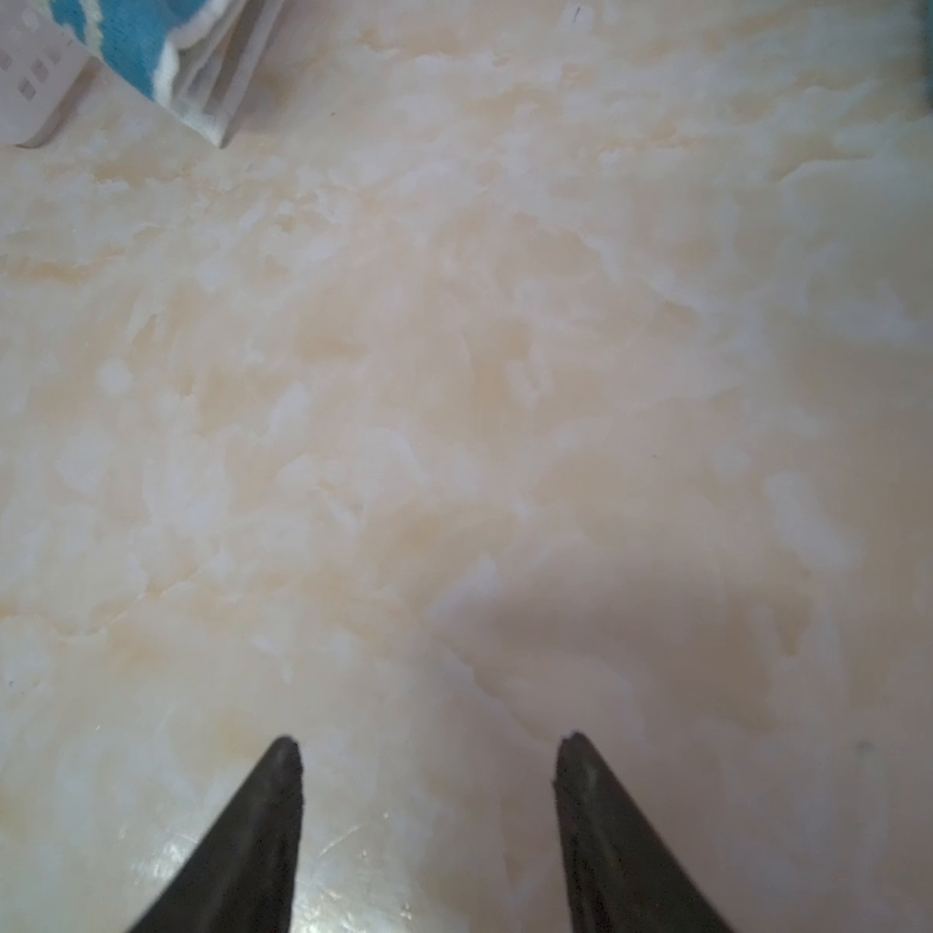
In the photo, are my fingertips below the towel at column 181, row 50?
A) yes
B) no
A
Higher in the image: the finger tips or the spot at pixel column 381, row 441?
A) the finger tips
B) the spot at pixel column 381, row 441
B
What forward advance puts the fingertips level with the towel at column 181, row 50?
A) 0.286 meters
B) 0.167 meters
B
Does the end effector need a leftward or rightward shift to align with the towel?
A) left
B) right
A
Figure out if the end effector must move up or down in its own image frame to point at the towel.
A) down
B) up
B
